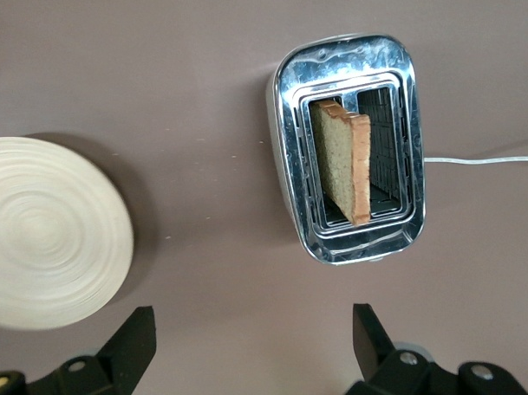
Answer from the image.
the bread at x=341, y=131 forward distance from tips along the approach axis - 17.1cm
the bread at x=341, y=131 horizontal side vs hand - Right
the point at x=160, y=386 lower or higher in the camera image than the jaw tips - Lower
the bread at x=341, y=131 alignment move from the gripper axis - 7.4cm right, then 9.6cm up
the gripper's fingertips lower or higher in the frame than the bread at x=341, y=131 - Lower
